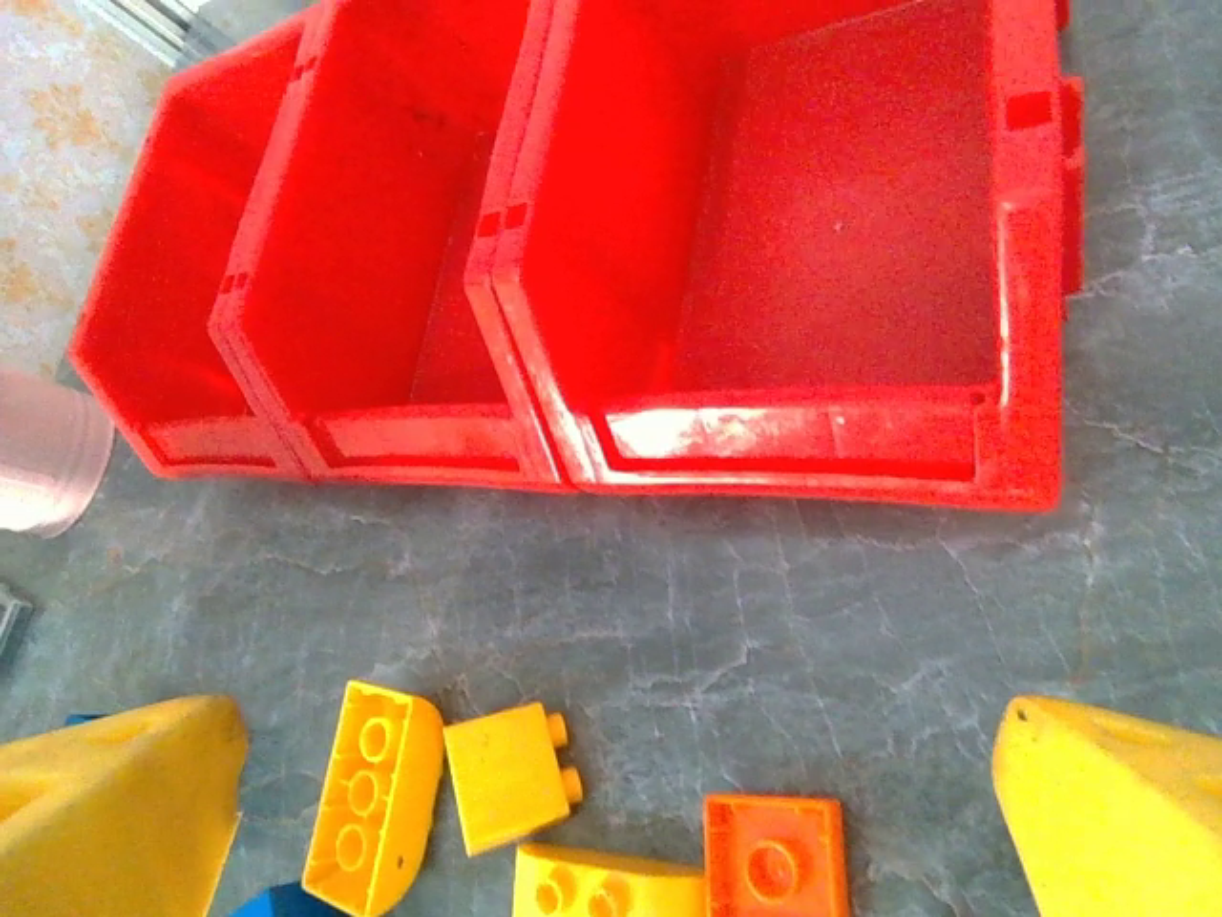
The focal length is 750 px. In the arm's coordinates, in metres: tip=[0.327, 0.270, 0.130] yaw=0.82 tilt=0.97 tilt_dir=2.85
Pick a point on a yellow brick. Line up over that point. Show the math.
Yellow brick: pixel (516, 791)
Going straight down, the gripper lands at: (869, 740)
Error right in the image: about -0.092 m
Error up in the image: about -0.013 m
Image right, in the arm's axes = (cos(yaw), sin(yaw)) = (cos(0.82), sin(0.82)) = (0.682, 0.731)
Image up, in the arm's axes = (-sin(yaw), cos(yaw)) = (-0.731, 0.682)
Move = error right * image right + error up * image up = -0.092 * (0.682, 0.731) + (-0.013) * (-0.731, 0.682) = (-0.053, -0.076) m
Target = tip + move = (0.327, 0.270) + (-0.053, -0.076) = (0.274, 0.194) m
Distance to move = sqrt((-0.053)^2 + (-0.076)^2) = 0.093 m
Lined up before the move (within 0.02 m)? 0.093 >= 0.02, so no
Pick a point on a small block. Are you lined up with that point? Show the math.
Small block: pixel (774, 849)
Going straight down, the gripper lands at: (869, 740)
Error right in the image: about -0.023 m
Error up in the image: about -0.024 m
Image right, in the arm's axes = (cos(yaw), sin(yaw)) = (cos(0.82), sin(0.82)) = (0.682, 0.731)
Image up, in the arm's axes = (-sin(yaw), cos(yaw)) = (-0.731, 0.682)
Move = error right * image right + error up * image up = -0.023 * (0.682, 0.731) + (-0.024) * (-0.731, 0.682) = (0.002, -0.033) m
Target = tip + move = (0.327, 0.270) + (0.002, -0.033) = (0.329, 0.237) m
Distance to move = sqrt(0.002^2 + (-0.033)^2) = 0.033 m
Lined up (within 0.02 m)? 0.033 >= 0.02, so no
